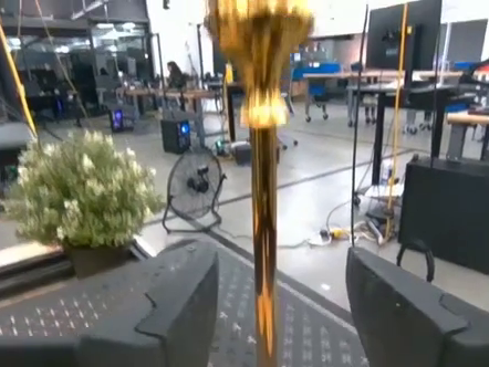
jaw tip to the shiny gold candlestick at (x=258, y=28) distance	66 mm
